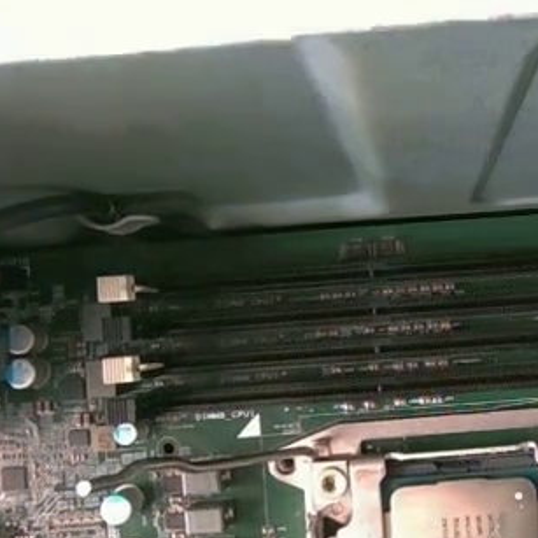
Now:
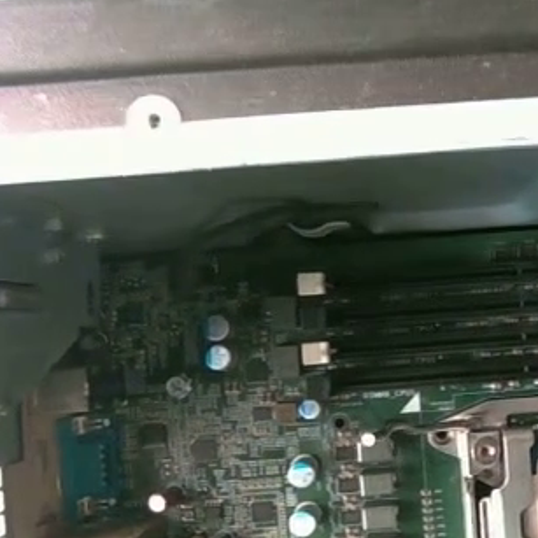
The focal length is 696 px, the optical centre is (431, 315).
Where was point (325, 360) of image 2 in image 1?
[133, 377]
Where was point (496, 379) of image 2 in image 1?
[349, 399]
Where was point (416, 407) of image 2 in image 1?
[255, 431]
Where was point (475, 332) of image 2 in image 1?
[324, 343]
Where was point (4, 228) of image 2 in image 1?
out of view
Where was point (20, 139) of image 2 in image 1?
out of view
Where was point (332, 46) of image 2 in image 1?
out of view
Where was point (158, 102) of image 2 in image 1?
out of view
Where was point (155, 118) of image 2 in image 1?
out of view
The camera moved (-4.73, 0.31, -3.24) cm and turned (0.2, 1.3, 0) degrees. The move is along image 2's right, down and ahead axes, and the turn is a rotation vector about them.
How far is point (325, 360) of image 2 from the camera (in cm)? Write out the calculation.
In image 1: (133, 377)
Lens distortion: small
Corrected for the turn = (133, 377) rotated by (-0.2, -1.3, 0) degrees = (114, 380)
Disparity in x = 114 − 325 = -211 px
Pixels from centre = 114 − 431 = -317 px
Depth = (focal length × move right − pixels from centre × move ahead) / disparity = (696 × (-4.73) − (-317) × (-3.24)) / (-211) = (-3292.08 − 1027.08) / (-211) = -4319.16 / (-211) = 20.5 cm
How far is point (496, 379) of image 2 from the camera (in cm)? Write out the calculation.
In image 1: (349, 399)
Lens distortion: small
Corrected for the turn = (349, 399) rotated by (-0.2, -1.3, 0) degrees = (333, 402)
Disparity in x = 333 − 496 = -163 px
Pixels from centre = 333 − 431 = -98 px
Depth = (focal length × move right − pixels from centre × move ahead) / disparity = (696 × (-4.73) − (-98) × (-3.24)) / (-163) = (-3292.08 − 317.52) / (-163) = -3609.6 / (-163) = 22.1 cm
